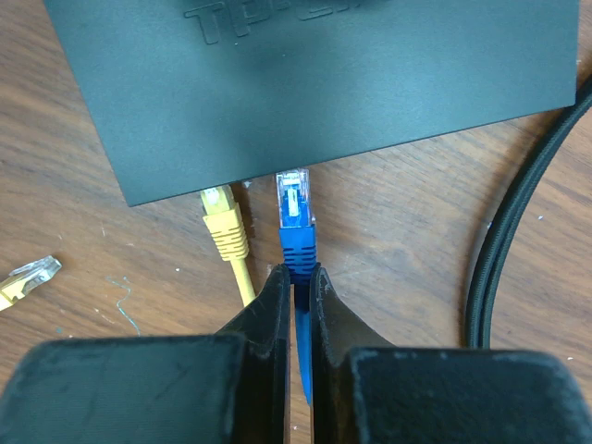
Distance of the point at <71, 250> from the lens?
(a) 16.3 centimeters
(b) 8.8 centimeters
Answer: (a)
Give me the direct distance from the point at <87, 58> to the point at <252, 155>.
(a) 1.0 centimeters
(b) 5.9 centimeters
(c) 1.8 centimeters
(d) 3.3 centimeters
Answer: (b)
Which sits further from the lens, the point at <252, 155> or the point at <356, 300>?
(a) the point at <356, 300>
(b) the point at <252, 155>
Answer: (a)
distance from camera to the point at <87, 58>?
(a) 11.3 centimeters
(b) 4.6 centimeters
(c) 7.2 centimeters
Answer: (a)
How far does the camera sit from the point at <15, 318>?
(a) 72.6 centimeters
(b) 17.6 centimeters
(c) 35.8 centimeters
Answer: (b)
